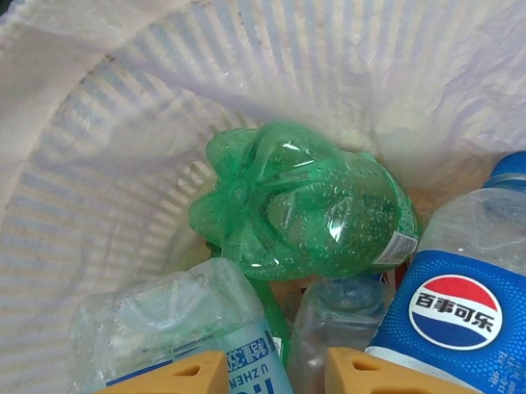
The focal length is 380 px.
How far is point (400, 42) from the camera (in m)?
0.109
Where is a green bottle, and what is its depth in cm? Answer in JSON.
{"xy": [302, 212], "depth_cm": 12.7}
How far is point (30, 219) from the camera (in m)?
0.107
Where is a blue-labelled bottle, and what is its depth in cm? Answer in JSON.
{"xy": [486, 308], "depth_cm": 11.4}
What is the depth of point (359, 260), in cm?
14.7
